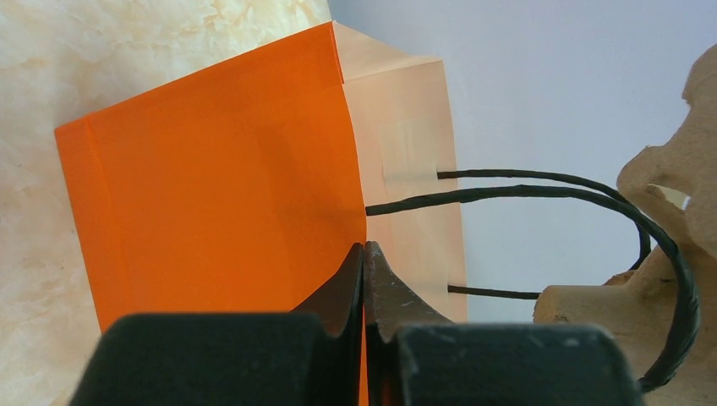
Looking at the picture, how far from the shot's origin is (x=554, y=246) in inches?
24.27

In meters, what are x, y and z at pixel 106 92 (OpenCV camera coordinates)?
(-0.219, -0.094, 0.307)

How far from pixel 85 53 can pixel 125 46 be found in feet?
0.114

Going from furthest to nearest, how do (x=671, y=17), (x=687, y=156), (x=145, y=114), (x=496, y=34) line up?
1. (x=496, y=34)
2. (x=671, y=17)
3. (x=145, y=114)
4. (x=687, y=156)

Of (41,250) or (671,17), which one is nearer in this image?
(41,250)

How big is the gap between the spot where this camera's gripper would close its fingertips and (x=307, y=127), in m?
0.057

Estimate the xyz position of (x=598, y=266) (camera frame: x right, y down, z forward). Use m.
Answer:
(0.383, 0.103, 0.593)

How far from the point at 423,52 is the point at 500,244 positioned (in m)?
0.363

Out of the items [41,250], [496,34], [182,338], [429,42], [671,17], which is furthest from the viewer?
[429,42]

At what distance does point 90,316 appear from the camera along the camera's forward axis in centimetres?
28.9

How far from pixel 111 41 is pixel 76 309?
8.83 inches

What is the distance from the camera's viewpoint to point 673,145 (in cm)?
13.4

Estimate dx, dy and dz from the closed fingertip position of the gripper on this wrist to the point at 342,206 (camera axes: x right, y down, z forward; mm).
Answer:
(-10, -18, 8)

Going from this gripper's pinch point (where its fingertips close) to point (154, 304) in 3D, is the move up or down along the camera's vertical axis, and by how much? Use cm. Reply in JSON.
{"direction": "down", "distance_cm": 4.8}

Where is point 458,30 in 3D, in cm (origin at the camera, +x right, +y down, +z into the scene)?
(14.5, -26.7, 56.0)

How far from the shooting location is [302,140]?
0.512 ft

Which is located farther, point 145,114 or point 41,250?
point 41,250

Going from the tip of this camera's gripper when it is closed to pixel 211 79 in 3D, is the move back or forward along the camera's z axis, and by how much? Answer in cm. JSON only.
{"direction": "forward", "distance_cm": 2.1}

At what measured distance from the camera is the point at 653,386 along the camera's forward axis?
138 mm

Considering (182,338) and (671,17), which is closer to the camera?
(182,338)

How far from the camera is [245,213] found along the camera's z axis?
18.2 centimetres

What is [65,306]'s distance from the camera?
0.276 m

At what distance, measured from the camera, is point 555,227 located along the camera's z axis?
603mm

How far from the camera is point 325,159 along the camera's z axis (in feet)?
0.505

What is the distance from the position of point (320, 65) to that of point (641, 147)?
539mm

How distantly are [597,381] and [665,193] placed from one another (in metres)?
0.153

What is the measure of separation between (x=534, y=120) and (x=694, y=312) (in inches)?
18.51
